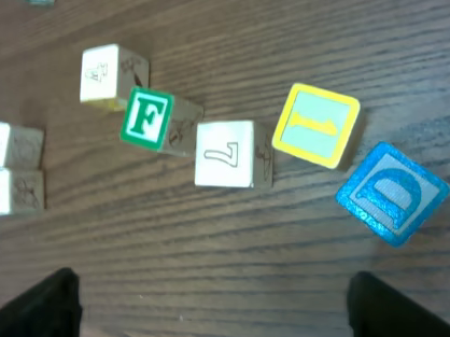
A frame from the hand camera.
the yellowish cube at <320, 113> measured width	3 centimetres
grip width for the blue end block at <392, 194>	3 centimetres
the cream cube at <234, 159>_width	4 centimetres
distance camera to the blue end block at <392, 194>	13 centimetres
